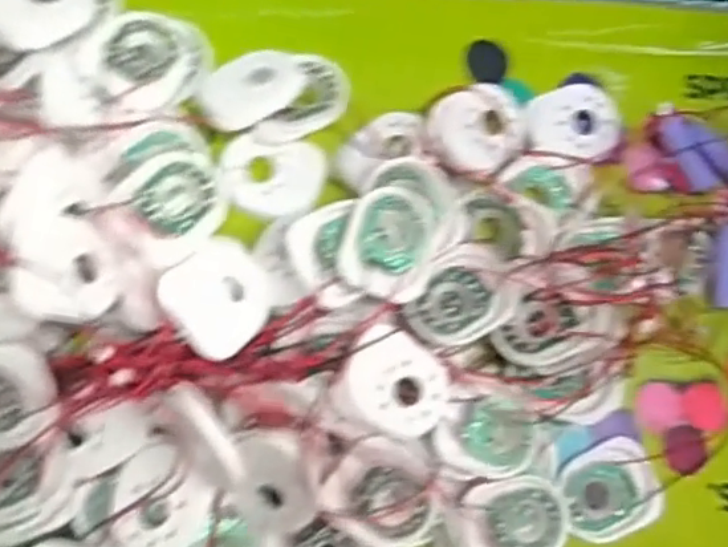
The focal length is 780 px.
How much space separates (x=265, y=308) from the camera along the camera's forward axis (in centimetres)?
39.6

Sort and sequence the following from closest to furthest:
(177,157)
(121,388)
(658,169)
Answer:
(121,388) → (177,157) → (658,169)

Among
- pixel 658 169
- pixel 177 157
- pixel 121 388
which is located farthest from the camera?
pixel 658 169

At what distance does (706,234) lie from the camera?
455 millimetres

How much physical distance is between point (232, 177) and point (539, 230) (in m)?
0.172

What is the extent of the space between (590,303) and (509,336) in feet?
0.151

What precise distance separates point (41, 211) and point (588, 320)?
274 mm

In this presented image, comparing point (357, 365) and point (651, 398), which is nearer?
point (357, 365)

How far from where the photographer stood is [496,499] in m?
0.415

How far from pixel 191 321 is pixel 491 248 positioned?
166mm

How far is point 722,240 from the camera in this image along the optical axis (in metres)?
0.450

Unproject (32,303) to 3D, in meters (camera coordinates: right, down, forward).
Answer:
(-0.144, 0.013, 0.343)

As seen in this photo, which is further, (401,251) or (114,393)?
(401,251)

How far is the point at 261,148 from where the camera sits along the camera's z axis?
433mm

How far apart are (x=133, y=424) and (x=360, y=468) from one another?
0.117m

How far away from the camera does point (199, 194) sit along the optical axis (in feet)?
1.320

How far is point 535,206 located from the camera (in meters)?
0.430

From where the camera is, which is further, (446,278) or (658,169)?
(658,169)

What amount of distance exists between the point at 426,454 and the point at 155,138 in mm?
215

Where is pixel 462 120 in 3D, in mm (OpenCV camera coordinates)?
(56, -87, 438)

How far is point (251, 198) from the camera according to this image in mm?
429

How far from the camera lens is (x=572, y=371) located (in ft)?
1.373

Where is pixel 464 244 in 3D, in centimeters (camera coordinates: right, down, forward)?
(5.6, -1.6, 42.8)
